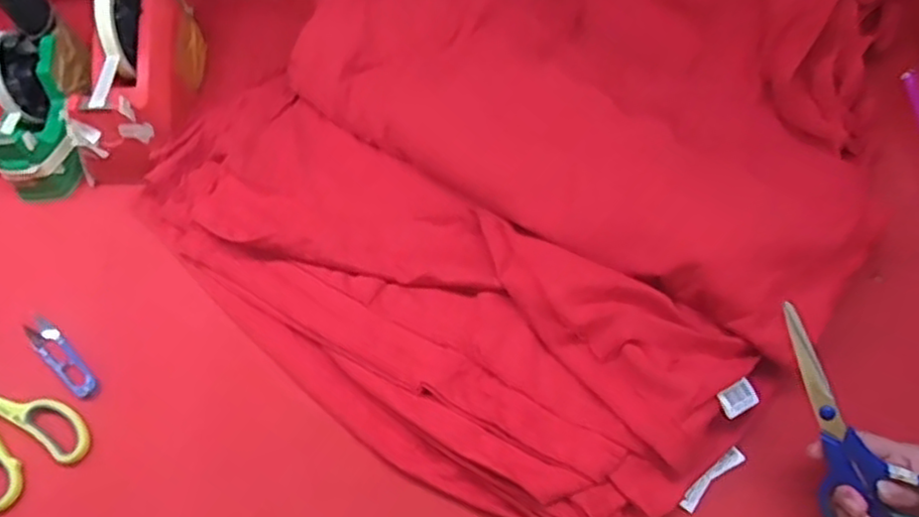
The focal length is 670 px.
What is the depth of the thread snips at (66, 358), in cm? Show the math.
Edge pixels: (32, 320), (92, 398)
Real span: about 8.5 cm
Span in the image = sqrt((92 - 32)^2 + (398 - 320)^2) = 98 px
Depth = focal length * real span / span in the image = 670 * 8.5 / 98 = 58.1 cm
